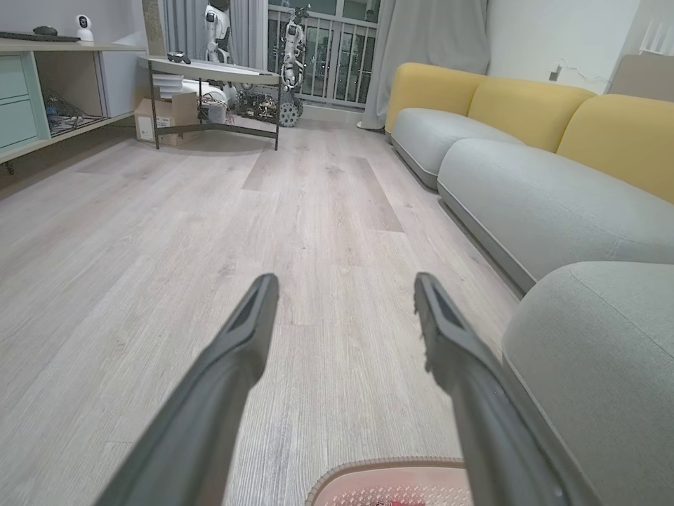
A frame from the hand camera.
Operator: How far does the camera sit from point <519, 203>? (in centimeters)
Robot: 112.5
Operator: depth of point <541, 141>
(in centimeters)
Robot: 186.9
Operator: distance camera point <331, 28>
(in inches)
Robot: 136.6
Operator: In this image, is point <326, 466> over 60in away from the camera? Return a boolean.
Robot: false
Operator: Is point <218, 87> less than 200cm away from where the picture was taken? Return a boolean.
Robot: false
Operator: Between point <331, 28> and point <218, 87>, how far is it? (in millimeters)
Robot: 1387
